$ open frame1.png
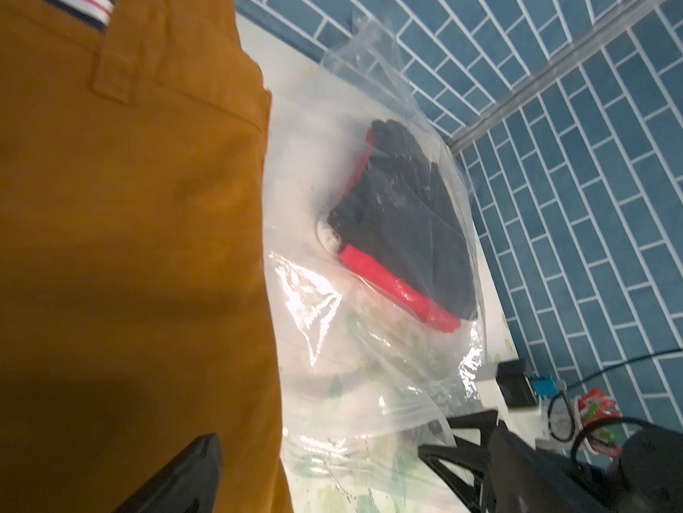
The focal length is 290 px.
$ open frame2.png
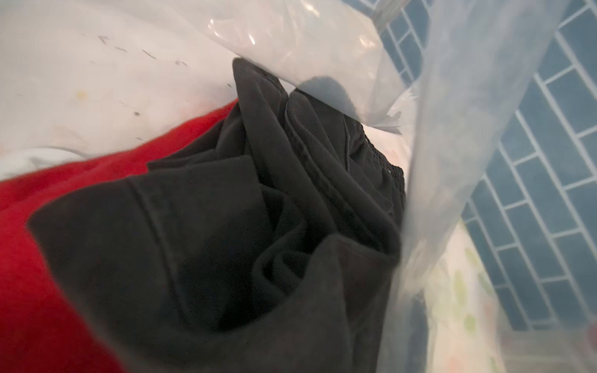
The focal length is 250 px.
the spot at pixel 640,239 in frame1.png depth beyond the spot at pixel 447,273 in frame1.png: 11.2 centimetres
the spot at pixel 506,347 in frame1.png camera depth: 61.6 centimetres
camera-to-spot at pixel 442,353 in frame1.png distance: 44.6 centimetres
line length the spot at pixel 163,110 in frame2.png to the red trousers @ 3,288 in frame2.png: 13.7 centimetres
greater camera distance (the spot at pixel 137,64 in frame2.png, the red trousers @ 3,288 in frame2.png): the spot at pixel 137,64 in frame2.png
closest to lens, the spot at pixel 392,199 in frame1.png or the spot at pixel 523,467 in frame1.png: the spot at pixel 523,467 in frame1.png
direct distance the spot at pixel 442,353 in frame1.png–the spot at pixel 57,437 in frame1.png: 44.6 centimetres
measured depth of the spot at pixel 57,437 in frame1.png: 9.1 centimetres
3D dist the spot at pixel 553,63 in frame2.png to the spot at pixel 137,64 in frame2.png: 58.7 centimetres
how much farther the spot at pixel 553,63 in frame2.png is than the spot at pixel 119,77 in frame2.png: 22.6 centimetres
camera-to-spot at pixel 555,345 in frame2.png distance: 32.9 centimetres
